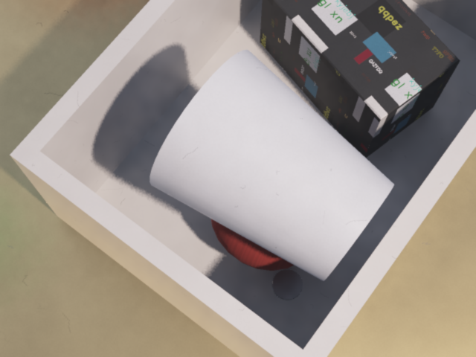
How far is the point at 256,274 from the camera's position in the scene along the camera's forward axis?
530 millimetres

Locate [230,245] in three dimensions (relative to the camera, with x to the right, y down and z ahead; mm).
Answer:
(-5, 41, 483)

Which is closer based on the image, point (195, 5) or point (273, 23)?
point (195, 5)

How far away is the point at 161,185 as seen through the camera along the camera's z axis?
416 millimetres

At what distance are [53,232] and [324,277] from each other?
21.8 centimetres

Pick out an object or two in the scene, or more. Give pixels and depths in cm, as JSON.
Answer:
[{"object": "cup", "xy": [269, 168], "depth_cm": 38.8}]

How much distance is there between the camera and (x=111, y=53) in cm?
45.2

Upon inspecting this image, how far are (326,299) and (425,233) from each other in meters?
0.08

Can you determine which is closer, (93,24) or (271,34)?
(271,34)

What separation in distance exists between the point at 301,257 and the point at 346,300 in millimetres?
33

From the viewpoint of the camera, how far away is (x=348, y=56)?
499mm

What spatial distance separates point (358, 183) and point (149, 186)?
0.649ft

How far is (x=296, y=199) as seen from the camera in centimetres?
38.9

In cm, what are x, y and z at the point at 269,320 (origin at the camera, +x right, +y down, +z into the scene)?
(2.1, 9.3, 52.0)

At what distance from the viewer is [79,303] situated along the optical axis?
52.6 cm

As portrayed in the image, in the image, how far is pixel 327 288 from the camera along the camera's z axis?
527mm

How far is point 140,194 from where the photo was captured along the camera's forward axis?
0.55 m

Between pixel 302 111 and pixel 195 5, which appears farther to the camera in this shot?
pixel 195 5
